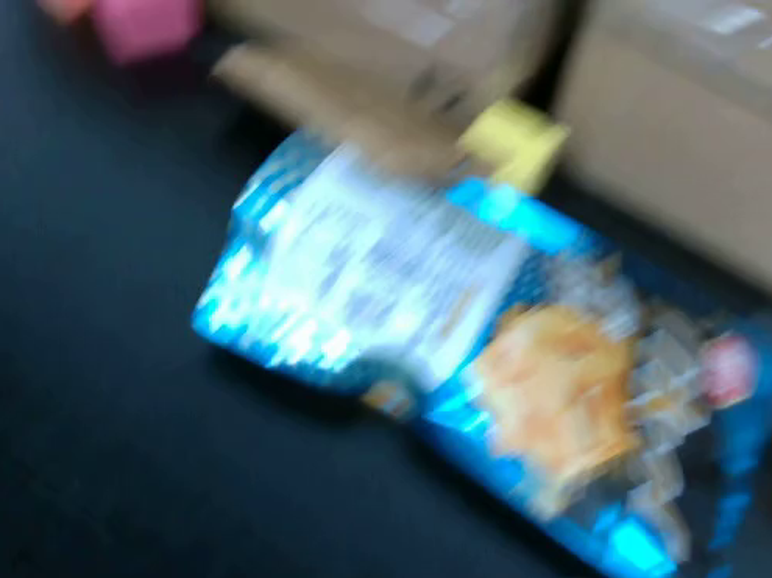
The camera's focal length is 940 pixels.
- What's the minimum gripper opening that fits around the white label at (390, 264)? No need to be exact. Write numbers in words.
- ninety millimetres
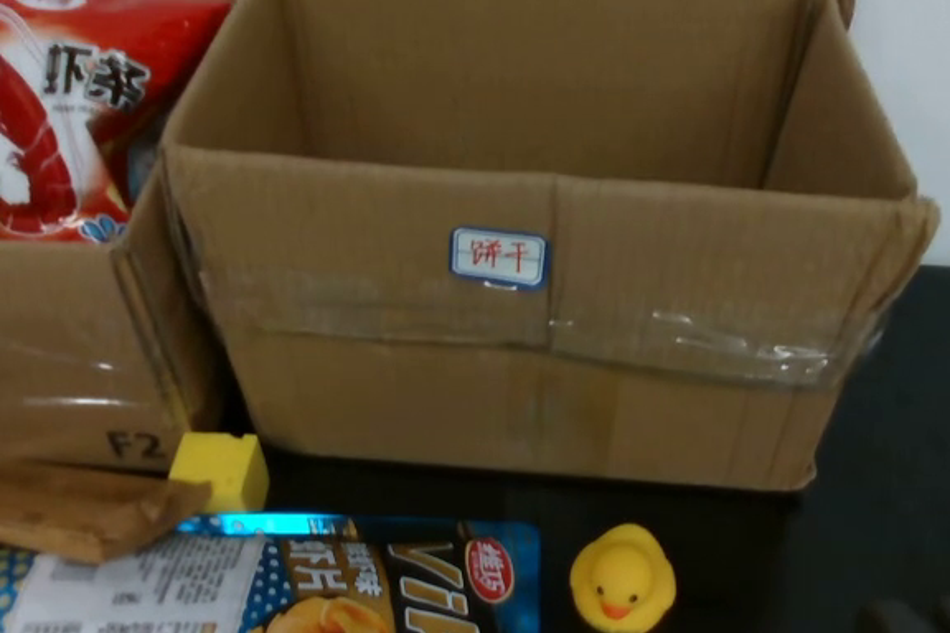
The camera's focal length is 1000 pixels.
- What's the minimum gripper opening that fits around the yellow rubber duck? No need to be exact. Write numbers in words.
- forty-six millimetres
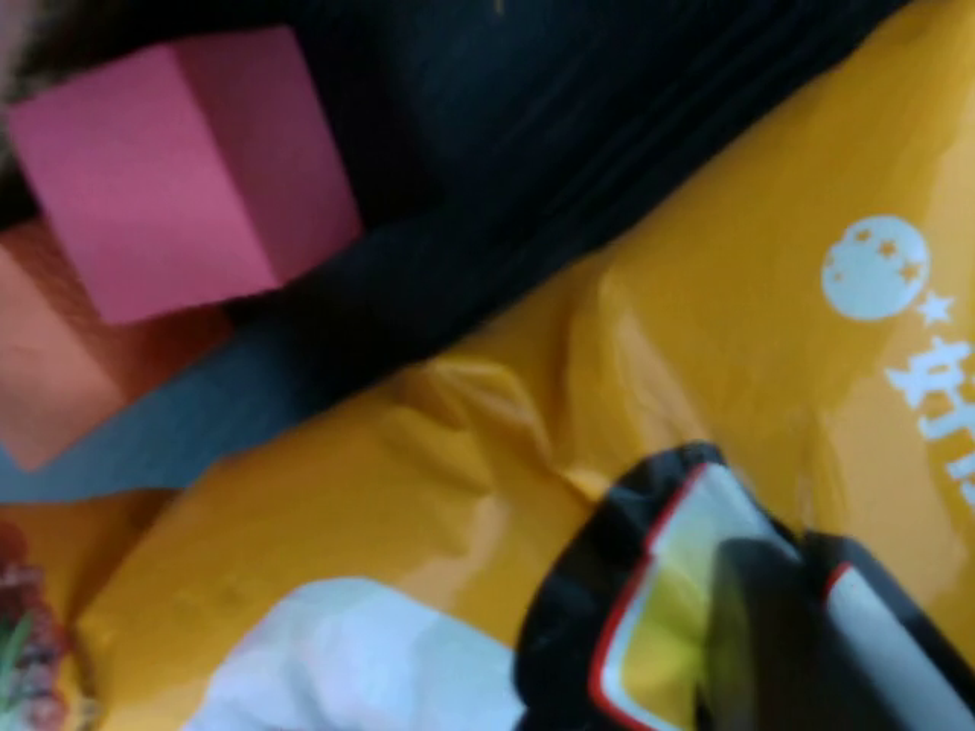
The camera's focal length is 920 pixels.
- What's the minimum gripper opening that fits around the pink block at (185, 168)? No need to be exact. Write numbers in words.
- fifty millimetres
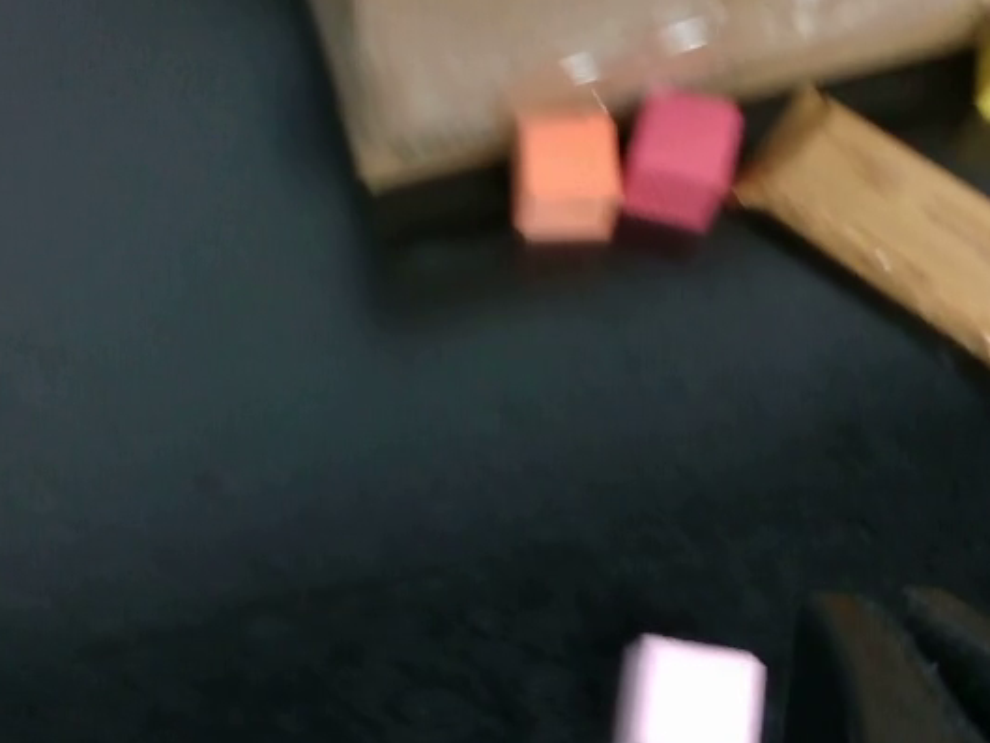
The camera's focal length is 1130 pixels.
- What's the minimum gripper opening that fits around the orange block at (566, 169)? No need to be exact. Write numbers in words.
- forty-one millimetres
